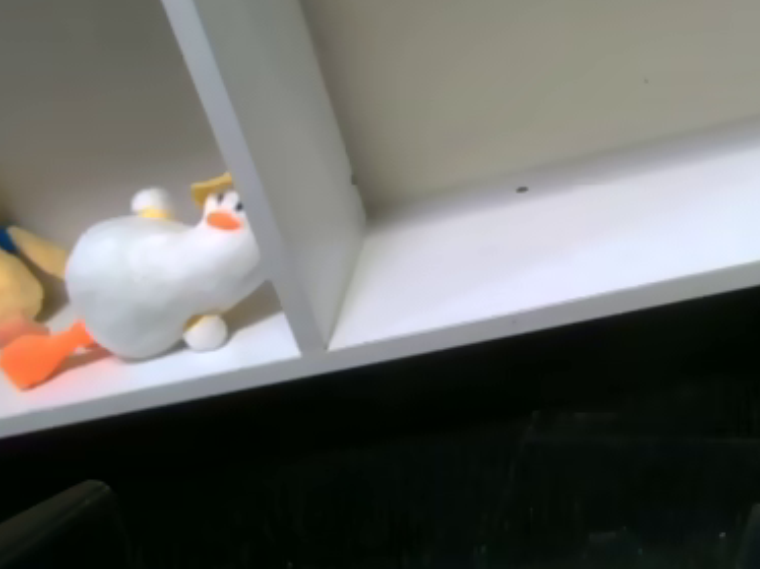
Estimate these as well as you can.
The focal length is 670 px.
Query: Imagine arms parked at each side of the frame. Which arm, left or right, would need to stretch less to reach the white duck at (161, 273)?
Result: left
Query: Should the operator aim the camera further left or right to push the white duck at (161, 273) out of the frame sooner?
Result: right
